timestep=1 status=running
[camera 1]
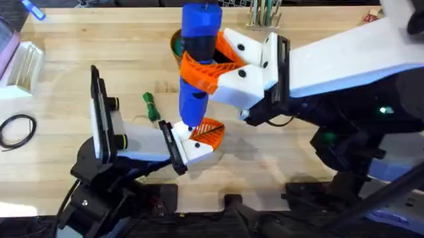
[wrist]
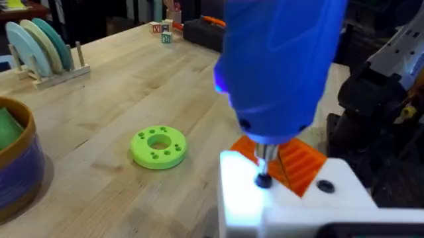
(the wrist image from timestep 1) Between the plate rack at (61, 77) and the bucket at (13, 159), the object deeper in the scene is the plate rack.
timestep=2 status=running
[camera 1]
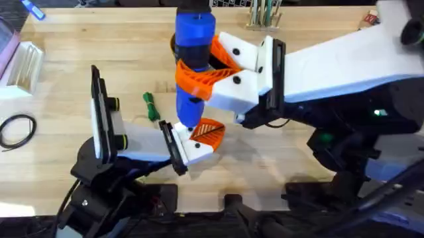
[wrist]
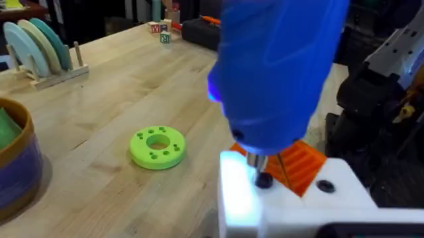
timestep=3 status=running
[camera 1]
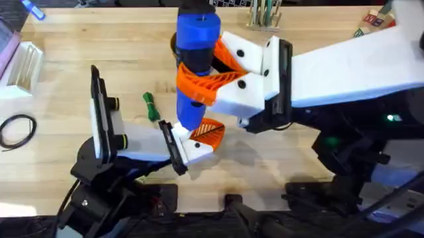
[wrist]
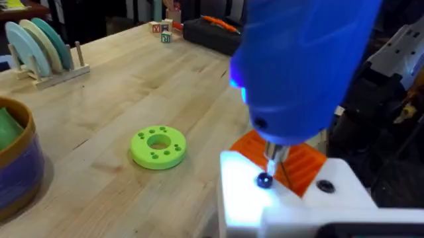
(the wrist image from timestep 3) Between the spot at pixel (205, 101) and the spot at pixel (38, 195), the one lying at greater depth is the spot at pixel (205, 101).
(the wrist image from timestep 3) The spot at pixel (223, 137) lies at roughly 44.8 centimetres from the camera.
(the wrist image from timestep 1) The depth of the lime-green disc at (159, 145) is 40.4 centimetres.
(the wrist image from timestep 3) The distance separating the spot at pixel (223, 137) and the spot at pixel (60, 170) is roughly 26.3 centimetres.
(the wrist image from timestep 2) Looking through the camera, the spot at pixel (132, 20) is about 232.1 centimetres away.
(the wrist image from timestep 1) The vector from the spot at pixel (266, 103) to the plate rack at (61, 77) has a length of 54.4 centimetres.
